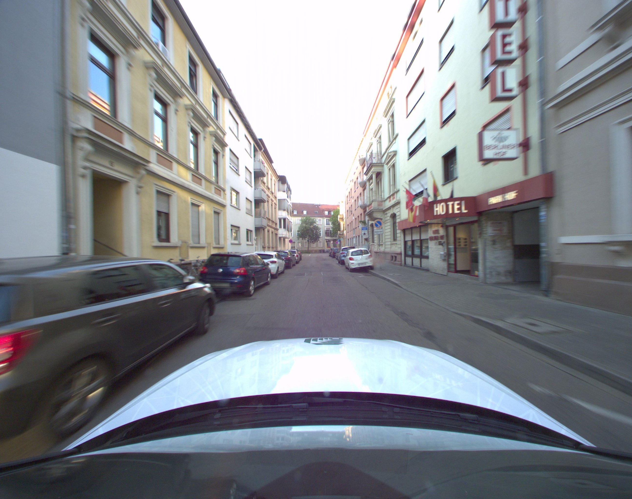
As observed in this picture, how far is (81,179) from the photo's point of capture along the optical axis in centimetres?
602

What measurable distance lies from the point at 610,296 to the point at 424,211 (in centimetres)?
564

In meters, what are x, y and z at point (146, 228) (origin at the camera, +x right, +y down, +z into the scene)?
(-6.20, -0.70, 8.42)

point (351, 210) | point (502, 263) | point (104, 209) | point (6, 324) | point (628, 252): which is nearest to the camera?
point (6, 324)

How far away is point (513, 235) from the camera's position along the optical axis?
842 centimetres

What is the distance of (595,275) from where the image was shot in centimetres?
497

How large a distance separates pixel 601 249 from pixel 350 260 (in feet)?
36.6

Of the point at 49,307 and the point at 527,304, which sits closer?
the point at 49,307

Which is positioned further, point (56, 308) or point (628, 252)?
point (628, 252)

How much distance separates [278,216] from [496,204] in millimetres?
31239

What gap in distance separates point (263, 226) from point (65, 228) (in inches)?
697

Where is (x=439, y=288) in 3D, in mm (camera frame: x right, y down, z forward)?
(4062, 1373, 8063)

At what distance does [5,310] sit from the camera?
215cm

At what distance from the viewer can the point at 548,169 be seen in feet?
19.8

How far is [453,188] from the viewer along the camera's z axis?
338 inches

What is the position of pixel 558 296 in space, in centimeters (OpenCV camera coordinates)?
(566, 113, 562)

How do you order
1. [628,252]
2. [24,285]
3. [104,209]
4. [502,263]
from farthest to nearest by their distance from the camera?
[502,263], [104,209], [628,252], [24,285]

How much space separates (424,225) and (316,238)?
5881cm

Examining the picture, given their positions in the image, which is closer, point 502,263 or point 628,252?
point 628,252

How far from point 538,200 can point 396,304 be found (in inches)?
187

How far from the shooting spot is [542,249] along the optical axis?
241 inches

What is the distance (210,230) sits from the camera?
528 inches

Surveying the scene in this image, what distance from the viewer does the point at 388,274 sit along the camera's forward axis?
41.2 ft
